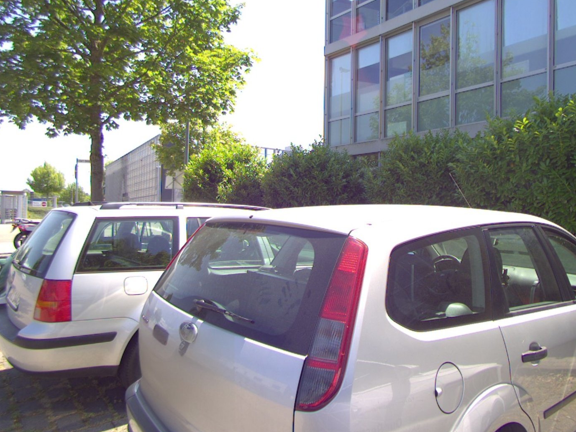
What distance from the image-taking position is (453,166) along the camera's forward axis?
23.0 ft

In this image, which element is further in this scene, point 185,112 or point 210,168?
point 210,168

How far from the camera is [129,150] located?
54.5 meters

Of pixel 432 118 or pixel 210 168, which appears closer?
pixel 432 118

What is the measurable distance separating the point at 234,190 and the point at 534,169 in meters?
7.89

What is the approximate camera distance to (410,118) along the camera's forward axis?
1217 centimetres

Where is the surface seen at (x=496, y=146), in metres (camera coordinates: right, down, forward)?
(3.24, -1.03, 6.33)

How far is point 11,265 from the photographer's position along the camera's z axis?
117 inches

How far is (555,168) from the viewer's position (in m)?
5.80

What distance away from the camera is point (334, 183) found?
9565mm

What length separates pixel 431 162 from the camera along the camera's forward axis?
8.07m

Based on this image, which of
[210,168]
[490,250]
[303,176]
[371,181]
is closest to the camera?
[490,250]

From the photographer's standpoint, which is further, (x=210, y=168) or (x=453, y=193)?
(x=210, y=168)

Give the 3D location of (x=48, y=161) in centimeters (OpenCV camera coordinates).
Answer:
(-4510, -987, 7803)

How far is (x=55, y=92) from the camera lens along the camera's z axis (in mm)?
8695

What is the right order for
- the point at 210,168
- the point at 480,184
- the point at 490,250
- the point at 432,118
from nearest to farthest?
the point at 490,250 < the point at 480,184 < the point at 432,118 < the point at 210,168

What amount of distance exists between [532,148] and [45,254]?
616 cm

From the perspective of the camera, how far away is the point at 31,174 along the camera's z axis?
2954 inches

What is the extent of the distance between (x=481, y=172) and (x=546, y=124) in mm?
1096

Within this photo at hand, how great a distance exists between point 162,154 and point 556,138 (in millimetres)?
16803

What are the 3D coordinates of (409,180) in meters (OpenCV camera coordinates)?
(2.42, -0.69, 8.17)

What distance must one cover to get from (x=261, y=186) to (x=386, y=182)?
3554 mm

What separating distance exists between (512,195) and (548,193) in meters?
0.48
